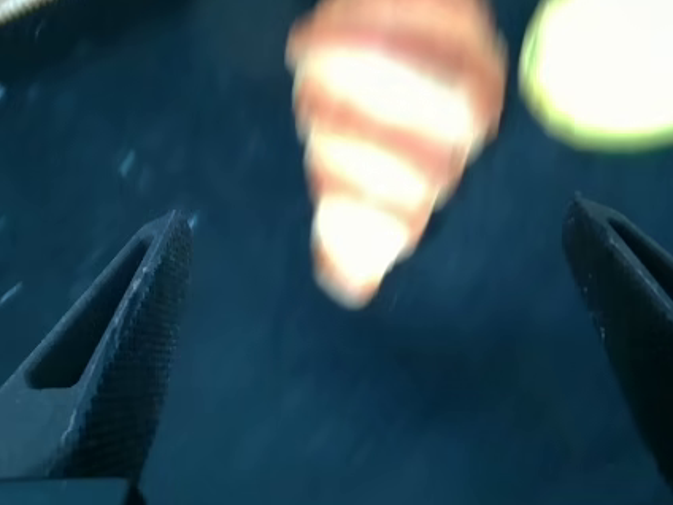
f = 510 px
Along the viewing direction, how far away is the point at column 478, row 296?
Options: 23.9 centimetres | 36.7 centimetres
23.9 centimetres
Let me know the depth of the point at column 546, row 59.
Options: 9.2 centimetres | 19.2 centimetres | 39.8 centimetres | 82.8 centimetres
19.2 centimetres
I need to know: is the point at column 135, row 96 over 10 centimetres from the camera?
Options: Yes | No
Yes
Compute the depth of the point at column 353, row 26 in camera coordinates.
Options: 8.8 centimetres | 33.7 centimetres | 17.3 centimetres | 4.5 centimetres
17.3 centimetres
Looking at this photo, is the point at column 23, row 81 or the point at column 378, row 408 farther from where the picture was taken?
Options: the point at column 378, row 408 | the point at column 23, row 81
the point at column 378, row 408
